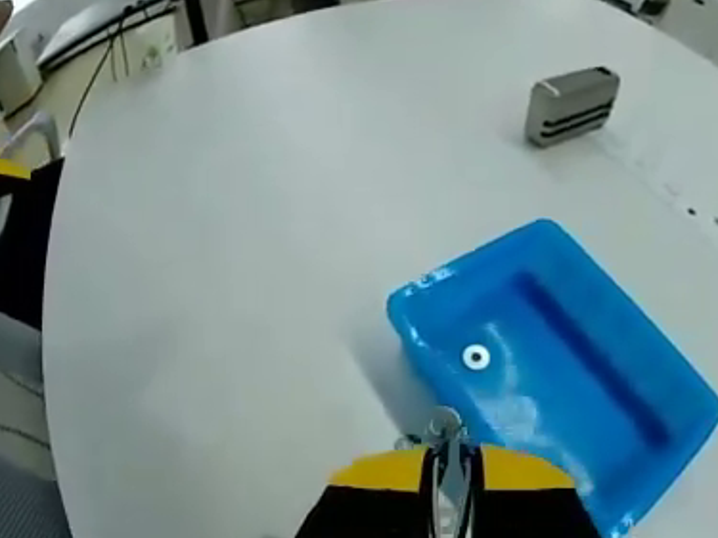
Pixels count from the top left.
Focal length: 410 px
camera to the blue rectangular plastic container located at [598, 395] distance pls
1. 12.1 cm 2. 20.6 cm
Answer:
2. 20.6 cm
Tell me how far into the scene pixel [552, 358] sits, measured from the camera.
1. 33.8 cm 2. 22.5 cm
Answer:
2. 22.5 cm
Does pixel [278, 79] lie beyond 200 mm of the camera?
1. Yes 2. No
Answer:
1. Yes
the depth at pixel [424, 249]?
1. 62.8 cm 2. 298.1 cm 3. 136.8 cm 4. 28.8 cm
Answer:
4. 28.8 cm
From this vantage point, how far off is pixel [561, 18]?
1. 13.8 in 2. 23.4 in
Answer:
2. 23.4 in
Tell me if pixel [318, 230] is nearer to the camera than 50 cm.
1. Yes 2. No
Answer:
1. Yes
